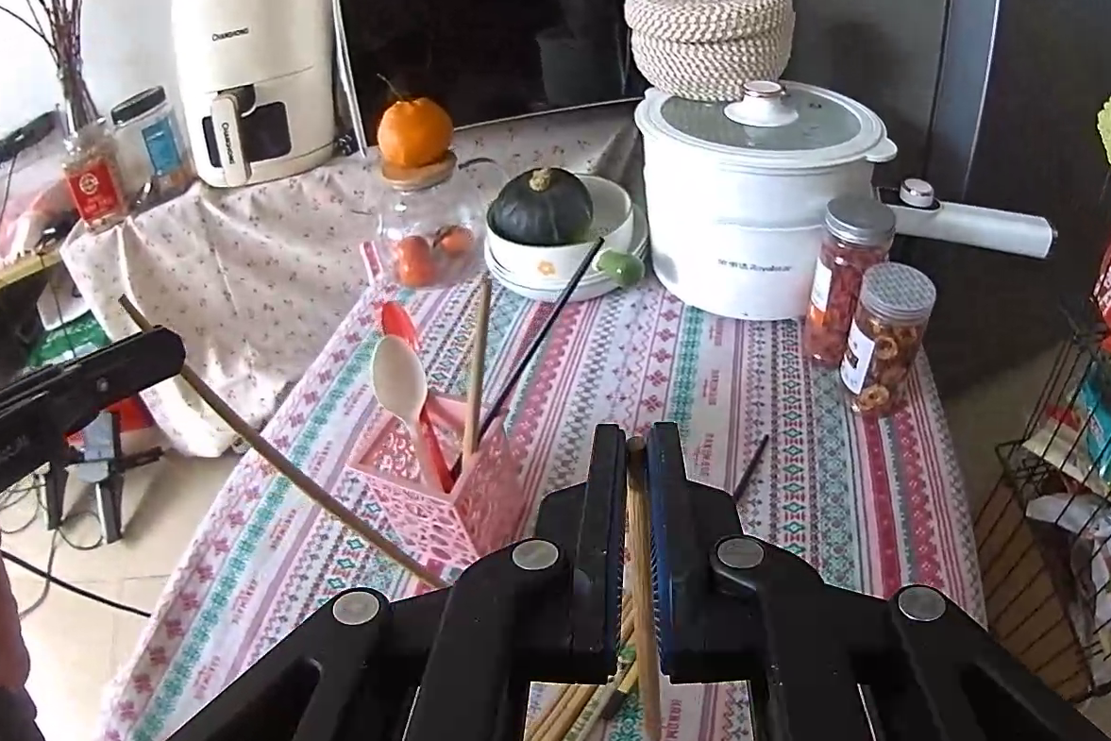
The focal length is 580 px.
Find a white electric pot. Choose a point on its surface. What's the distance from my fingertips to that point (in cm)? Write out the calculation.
Where the fingertips would meet: pixel (644, 452), depth: about 12.9 cm
White electric pot: pixel (742, 179), depth: about 44.8 cm
Ahead = object depth - fingertip depth = 44.8 - 12.9 = 31.9 cm
Right of the fingertips: about 8.0 cm
Down from the fingertips: about -12.5 cm
Distance = sqrt(ahead^2 + right^2 + down^2) = sqrt(31.9^2 + 8.0^2 + (-12.5)^2) = 35.2 cm
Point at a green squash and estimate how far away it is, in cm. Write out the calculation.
Pixel: (543, 205)
Edges: (490, 207), (593, 207)
Span in the image = 593 - 490 = 103 px
Actual span: about 10.3 cm
Depth = focal length * actual span / span in the image = 580 * 10.3 / 103 = 58.0 cm
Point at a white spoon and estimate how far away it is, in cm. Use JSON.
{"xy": [396, 367], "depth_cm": 33.4}
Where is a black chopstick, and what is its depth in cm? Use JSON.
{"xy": [596, 247], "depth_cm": 53.5}
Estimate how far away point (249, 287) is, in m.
0.698
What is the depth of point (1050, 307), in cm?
82.7
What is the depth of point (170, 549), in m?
0.614
